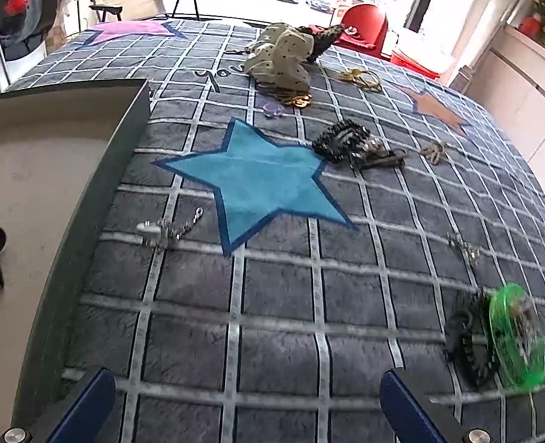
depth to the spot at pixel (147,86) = 21.6 cm
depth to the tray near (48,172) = 18.0 cm
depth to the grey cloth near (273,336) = 14.4 cm
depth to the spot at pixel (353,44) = 144.2 cm
